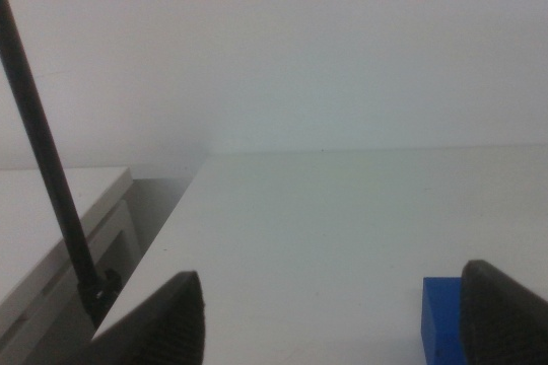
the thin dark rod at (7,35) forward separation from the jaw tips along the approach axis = 11 inches
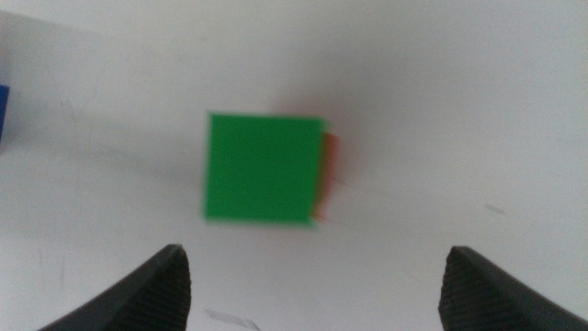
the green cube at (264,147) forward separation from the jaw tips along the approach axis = 2 inches
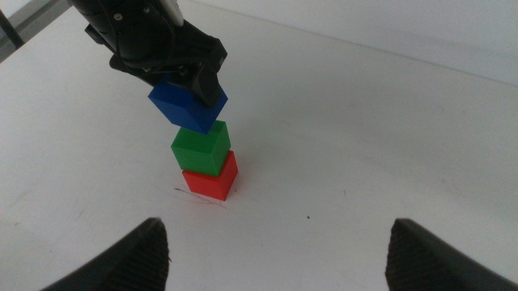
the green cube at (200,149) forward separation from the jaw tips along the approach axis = 11 inches
